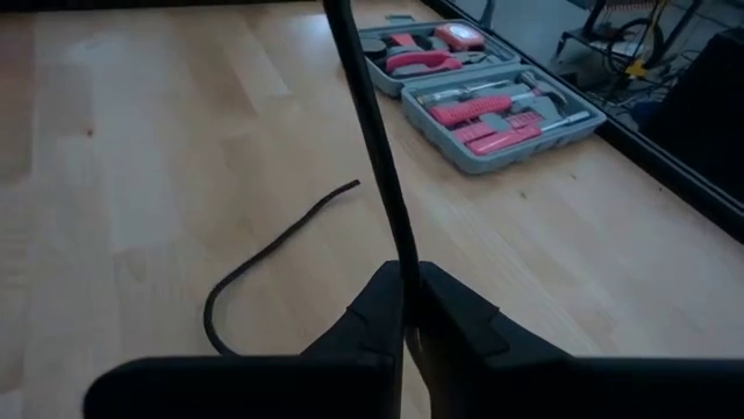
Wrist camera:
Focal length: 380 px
How far is the fingertip position from the tool case at <538, 112>?
Answer:
about 36.3 cm
